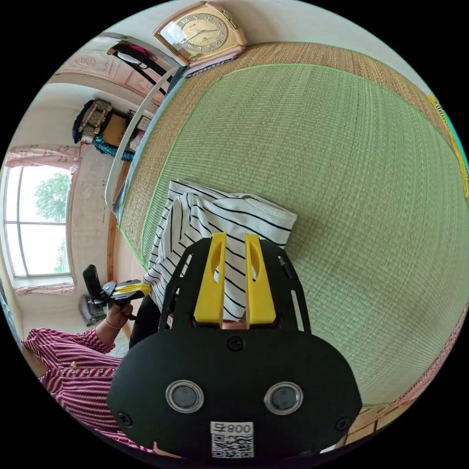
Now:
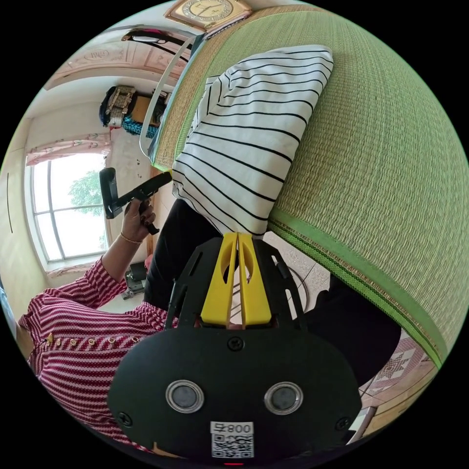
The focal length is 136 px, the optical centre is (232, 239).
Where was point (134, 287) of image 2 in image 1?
[96, 314]
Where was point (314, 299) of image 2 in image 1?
hidden
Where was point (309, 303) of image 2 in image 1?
hidden
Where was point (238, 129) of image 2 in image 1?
hidden
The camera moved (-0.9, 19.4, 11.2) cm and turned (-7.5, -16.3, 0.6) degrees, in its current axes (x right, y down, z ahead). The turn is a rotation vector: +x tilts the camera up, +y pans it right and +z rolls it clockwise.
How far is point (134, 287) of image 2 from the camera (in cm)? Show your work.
Match in image 1: (96, 314)
Lens distortion: too large to triangulate
Depth ≈ 223.5 cm
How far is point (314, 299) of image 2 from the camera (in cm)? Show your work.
Match in image 1: hidden, so can't triangulate
Depth ≈ 57.3 cm
